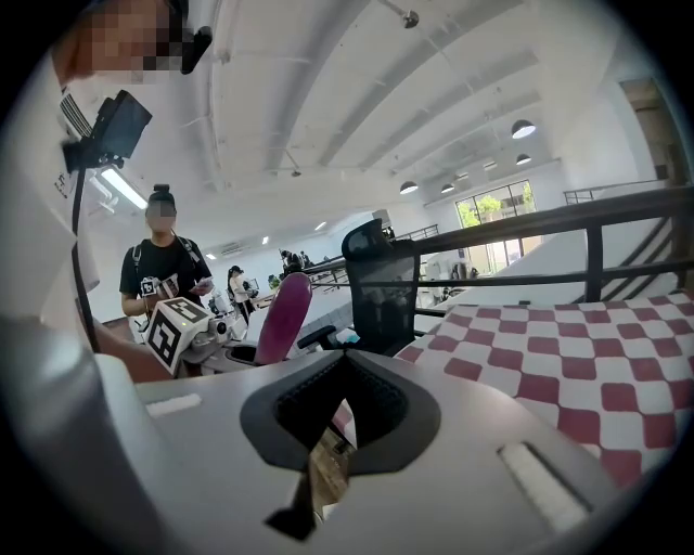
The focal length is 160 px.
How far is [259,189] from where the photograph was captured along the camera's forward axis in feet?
12.075

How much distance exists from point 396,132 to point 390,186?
2.016 metres

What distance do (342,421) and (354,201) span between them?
5.112 metres

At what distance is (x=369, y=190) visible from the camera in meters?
4.900

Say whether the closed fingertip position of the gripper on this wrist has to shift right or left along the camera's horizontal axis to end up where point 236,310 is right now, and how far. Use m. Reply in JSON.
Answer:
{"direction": "left", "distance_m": 2.403}

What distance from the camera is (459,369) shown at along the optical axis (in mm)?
316

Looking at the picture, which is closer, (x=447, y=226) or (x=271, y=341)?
(x=271, y=341)

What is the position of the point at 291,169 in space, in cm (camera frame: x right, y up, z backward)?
(-137.7, 260.2, -354.8)

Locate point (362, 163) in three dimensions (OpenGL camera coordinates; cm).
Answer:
(48.4, 338.4, -440.9)

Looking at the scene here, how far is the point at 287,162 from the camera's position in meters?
3.361

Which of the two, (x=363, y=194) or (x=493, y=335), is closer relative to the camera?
(x=493, y=335)

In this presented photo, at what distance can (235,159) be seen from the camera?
100.67 inches

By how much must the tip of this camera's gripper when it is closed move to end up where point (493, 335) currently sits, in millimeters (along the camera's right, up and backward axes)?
(422, -119, -248)

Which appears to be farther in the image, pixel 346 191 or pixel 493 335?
pixel 346 191

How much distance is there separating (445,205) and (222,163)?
6707mm

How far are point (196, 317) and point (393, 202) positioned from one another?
596.8 centimetres

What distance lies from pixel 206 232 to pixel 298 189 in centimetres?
264.8

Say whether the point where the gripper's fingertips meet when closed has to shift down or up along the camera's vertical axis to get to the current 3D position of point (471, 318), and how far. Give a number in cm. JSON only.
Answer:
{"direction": "down", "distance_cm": 9.8}

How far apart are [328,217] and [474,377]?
4855 mm

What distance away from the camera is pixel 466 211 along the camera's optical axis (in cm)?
491.4

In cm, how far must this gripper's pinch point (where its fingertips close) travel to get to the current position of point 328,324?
93.2

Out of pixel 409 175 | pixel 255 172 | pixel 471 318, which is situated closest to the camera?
pixel 471 318

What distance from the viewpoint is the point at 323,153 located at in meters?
3.578

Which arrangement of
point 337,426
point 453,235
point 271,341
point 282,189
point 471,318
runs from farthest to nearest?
point 282,189
point 453,235
point 471,318
point 337,426
point 271,341

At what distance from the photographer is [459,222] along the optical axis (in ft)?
16.753

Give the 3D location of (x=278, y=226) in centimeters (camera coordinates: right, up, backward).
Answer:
(-178.3, 126.1, -399.0)

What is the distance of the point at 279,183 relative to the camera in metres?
3.864
